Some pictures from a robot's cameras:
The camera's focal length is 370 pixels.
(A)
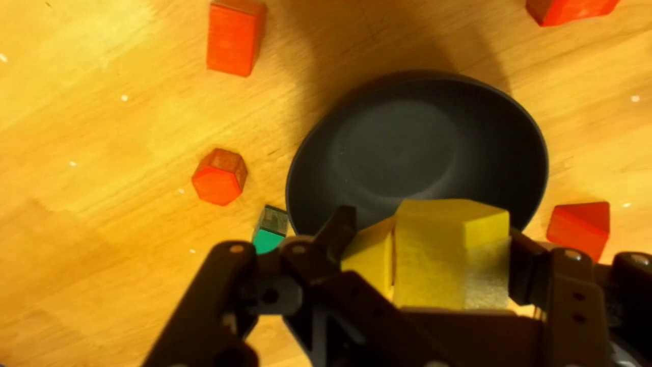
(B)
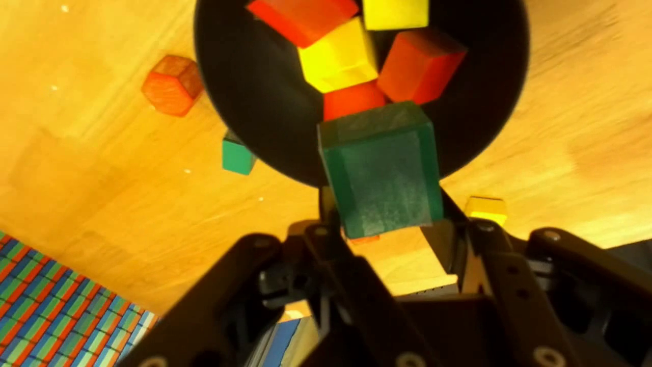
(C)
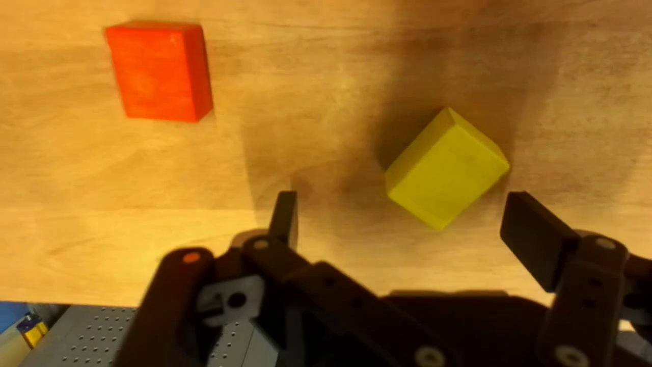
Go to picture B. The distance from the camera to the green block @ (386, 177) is 135 millimeters.
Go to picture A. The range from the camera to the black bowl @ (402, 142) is 283 millimeters.
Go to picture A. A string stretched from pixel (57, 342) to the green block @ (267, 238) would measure 332 millimeters.
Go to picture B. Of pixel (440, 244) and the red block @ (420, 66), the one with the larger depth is the red block @ (420, 66).
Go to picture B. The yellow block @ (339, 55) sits 213 millimeters from the camera.
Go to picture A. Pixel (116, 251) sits 359 millimeters from the camera.
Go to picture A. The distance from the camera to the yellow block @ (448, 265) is 131 millimeters.
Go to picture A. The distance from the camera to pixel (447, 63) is 263 millimeters.
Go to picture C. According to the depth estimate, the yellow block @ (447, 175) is 138 millimeters from the camera.
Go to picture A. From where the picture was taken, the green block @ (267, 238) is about 304 millimeters away.
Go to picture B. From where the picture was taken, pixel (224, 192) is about 384 millimeters away.
